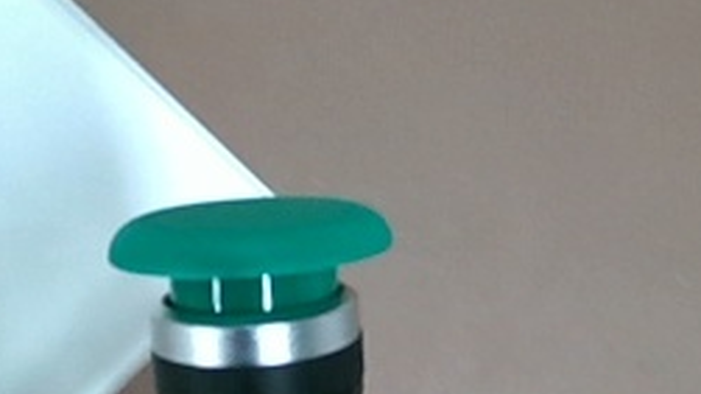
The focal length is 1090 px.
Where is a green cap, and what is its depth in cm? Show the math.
Pixel: (244, 264)
Edge pixels: (125, 269), (381, 252)
Apparent size = √((381 − 125)² + (269 − 252)²) = 257 px
Physical size ≈ 3.4 cm
Distance from the camera = focal length × physical size ÷ apparent size = 1090 × 3.4 ÷ 257 = 14.4 cm
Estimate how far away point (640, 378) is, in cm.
46.6
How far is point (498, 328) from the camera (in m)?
0.463
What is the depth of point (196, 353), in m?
0.138
